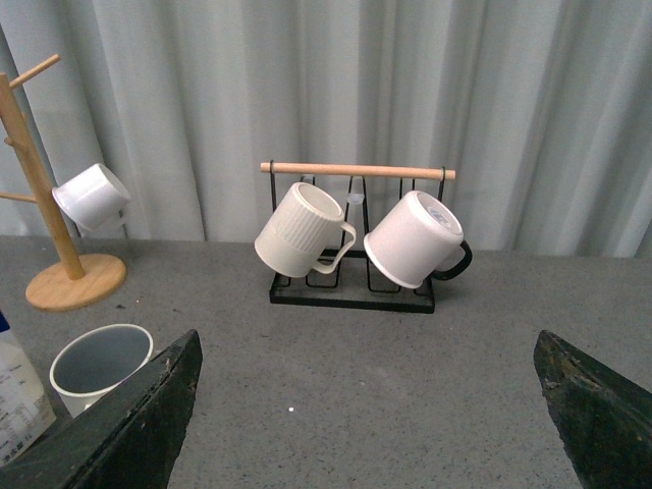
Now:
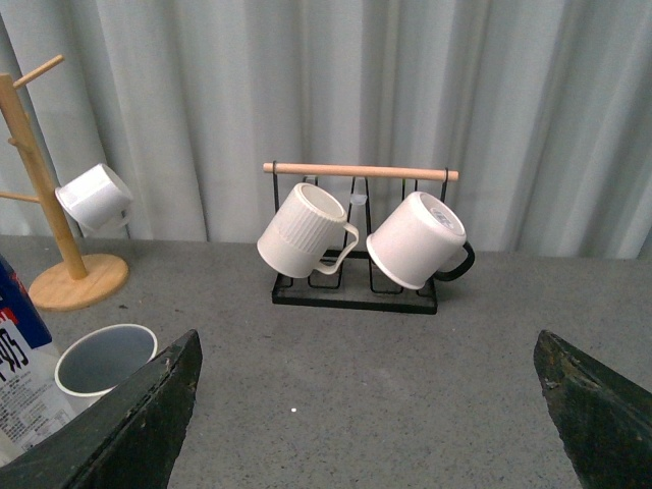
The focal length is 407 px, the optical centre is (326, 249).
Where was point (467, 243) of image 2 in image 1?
[464, 242]
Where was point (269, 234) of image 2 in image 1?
[266, 234]
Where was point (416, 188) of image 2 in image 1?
[413, 187]
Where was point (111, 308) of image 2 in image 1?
[108, 308]
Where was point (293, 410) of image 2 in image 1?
[291, 409]
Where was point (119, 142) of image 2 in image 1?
[116, 141]
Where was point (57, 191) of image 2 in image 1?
[54, 190]
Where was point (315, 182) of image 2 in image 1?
[312, 182]
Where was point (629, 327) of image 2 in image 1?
[626, 325]
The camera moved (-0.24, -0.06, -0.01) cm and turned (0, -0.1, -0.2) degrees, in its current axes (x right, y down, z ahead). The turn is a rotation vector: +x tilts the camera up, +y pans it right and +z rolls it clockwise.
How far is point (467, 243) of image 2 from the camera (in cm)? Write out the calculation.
Match in image 1: (464, 242)
Lens distortion: small
With the camera's turn undone = (464, 242) rotated by (0, 0.1, 0.2) degrees = (465, 242)
Disparity in x = 465 - 467 = -2 px, too small to triangulate
Depth ≈ 49.5 cm
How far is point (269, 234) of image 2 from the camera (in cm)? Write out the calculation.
Match in image 1: (266, 234)
Lens distortion: small
With the camera's turn undone = (266, 234) rotated by (0, 0.1, 0.2) degrees = (267, 234)
Disparity in x = 267 - 269 = -2 px, too small to triangulate
Depth ≈ 50.7 cm
